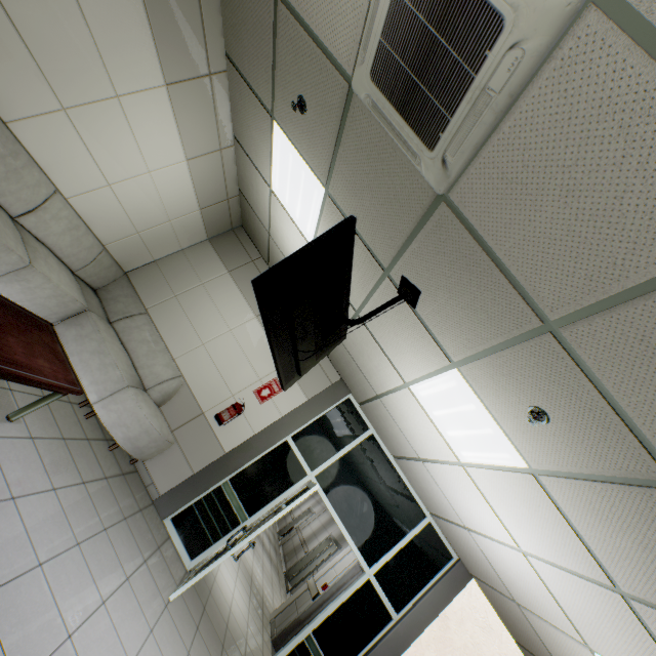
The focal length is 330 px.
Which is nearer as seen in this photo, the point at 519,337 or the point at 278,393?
the point at 519,337

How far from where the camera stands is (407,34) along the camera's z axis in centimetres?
167

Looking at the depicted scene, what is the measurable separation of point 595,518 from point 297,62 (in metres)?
4.02

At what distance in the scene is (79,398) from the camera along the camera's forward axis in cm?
420

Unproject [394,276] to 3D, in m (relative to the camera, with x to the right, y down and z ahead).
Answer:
(0.58, -0.46, 2.89)

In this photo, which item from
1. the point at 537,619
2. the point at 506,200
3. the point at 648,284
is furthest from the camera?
the point at 537,619

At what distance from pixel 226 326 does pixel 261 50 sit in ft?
12.6

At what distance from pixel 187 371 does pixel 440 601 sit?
5139 mm

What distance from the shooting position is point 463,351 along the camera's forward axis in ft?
8.50

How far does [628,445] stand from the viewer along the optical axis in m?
1.81

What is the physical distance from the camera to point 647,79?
1.11 m

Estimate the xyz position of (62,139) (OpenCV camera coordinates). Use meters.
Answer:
(-2.72, -1.92, 3.35)

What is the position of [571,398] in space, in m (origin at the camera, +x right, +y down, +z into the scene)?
(1.46, 0.42, 1.97)

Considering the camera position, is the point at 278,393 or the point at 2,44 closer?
the point at 2,44

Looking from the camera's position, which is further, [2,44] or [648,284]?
[2,44]

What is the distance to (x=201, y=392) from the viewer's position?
521cm

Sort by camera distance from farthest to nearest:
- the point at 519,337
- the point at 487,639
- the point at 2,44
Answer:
the point at 487,639
the point at 2,44
the point at 519,337

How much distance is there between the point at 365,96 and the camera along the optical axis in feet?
6.92

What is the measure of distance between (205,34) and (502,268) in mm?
3678

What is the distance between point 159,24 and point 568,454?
4.88m

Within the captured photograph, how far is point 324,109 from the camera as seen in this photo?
2.59m

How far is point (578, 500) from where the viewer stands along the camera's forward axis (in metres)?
2.33

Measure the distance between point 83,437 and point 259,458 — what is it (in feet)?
7.62
